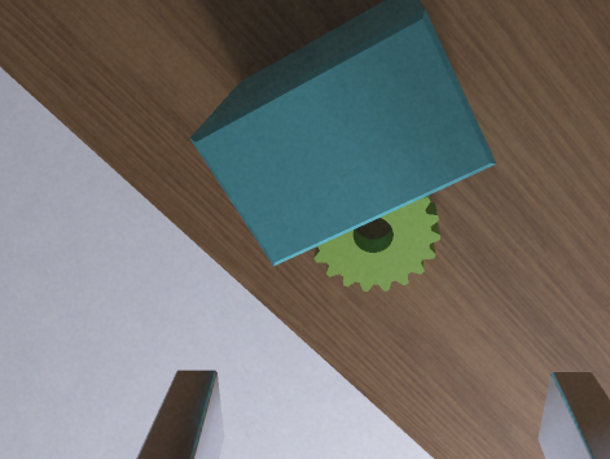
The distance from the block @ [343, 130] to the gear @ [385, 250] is 3.0 inches.
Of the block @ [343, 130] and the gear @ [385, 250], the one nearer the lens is the block.
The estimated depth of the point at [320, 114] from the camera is 5.3 inches.
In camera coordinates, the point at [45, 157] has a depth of 8.5 inches.
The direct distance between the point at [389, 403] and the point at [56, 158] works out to 6.1 inches.
